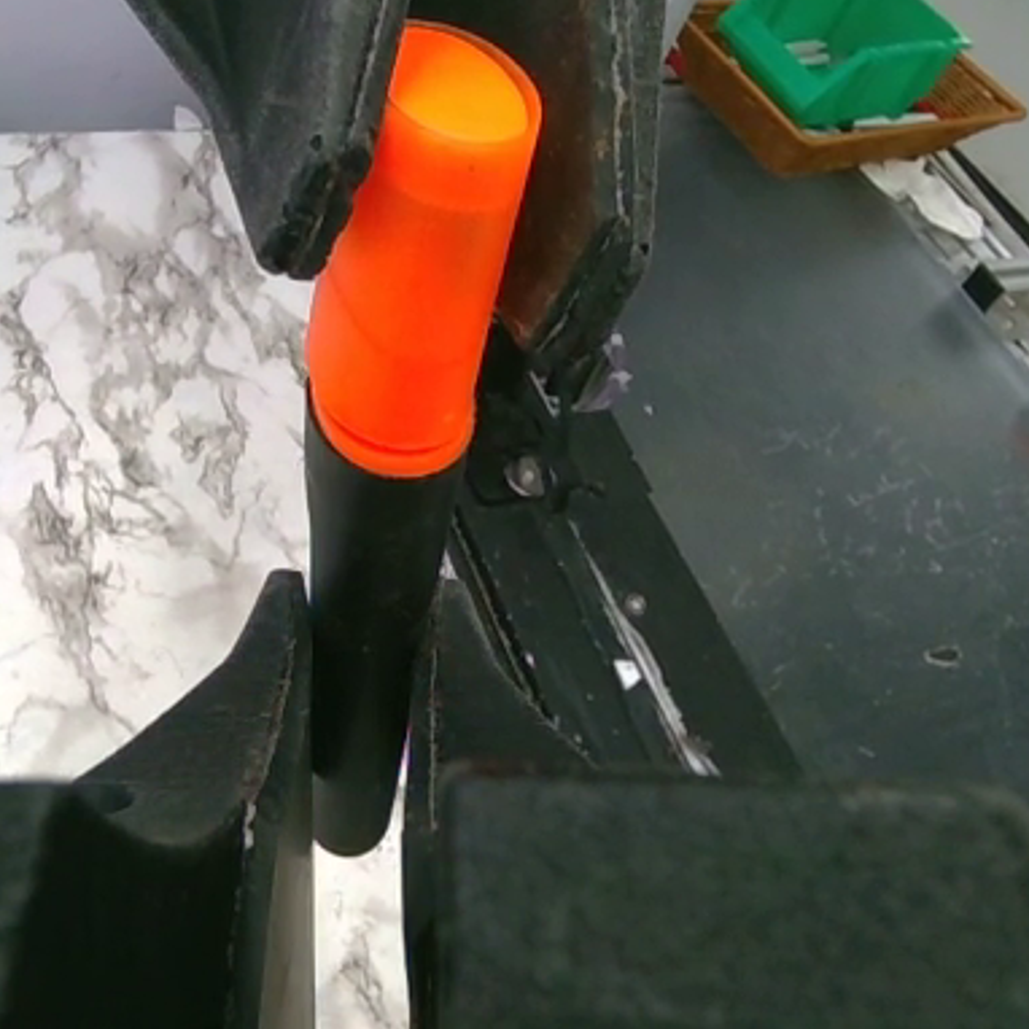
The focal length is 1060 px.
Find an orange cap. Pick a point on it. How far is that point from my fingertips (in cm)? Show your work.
Where the fingertips would meet: pixel (378, 599), depth ≈ 14.9 cm
Orange cap: pixel (408, 284), depth ≈ 8.8 cm
Ahead = object depth - fingertip depth = 8.8 - 14.9 = -6.1 cm
Right of the fingertips ≈ 0.5 cm
Down from the fingertips ≈ -3.4 cm
Straight-line distance = √(ahead² + right² + down²) = √((-6.1)² + 0.5² + (-3.4)²) = 7.0 cm
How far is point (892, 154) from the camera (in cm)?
94.2
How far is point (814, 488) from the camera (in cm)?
68.8
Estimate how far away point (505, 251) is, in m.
0.091
